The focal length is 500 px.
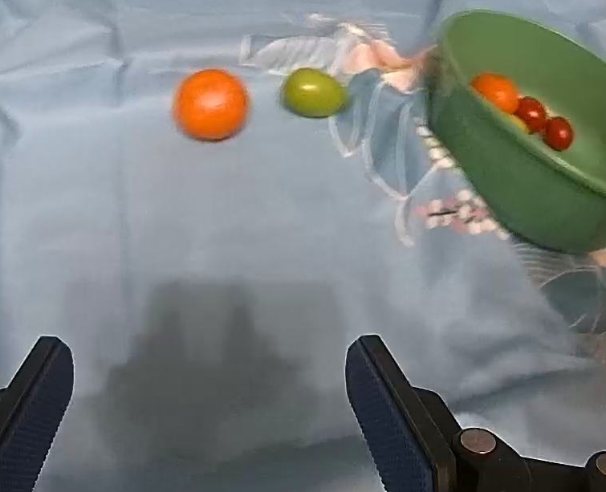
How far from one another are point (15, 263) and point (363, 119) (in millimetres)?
238

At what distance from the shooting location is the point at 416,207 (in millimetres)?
290

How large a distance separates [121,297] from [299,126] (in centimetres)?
17.2

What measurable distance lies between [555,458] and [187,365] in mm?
175

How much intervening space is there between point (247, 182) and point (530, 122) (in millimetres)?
244

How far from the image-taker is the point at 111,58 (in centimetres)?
29.2

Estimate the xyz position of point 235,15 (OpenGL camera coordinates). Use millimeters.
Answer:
(-55, 204, -403)

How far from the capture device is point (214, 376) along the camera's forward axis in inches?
8.51

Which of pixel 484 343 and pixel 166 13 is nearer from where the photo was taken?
pixel 484 343

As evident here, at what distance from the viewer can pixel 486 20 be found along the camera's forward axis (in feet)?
1.140

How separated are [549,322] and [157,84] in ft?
0.919

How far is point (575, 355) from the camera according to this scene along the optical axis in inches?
8.55

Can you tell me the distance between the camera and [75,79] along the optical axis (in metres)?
0.284

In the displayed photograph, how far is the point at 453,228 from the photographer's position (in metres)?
0.271

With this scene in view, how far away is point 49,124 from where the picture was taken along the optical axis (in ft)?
0.931

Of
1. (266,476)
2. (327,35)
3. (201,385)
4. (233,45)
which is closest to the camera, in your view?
(266,476)

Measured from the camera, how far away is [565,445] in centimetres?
19.0

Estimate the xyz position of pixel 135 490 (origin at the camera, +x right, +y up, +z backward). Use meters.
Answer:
(-0.064, -0.102, -0.176)

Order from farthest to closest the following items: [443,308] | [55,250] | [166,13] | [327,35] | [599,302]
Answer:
[166,13], [327,35], [599,302], [443,308], [55,250]

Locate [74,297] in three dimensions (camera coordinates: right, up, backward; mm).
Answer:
(-111, -27, -223)

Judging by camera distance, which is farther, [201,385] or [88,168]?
[88,168]

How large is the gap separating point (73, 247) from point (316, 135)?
0.176 metres

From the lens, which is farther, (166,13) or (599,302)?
(166,13)
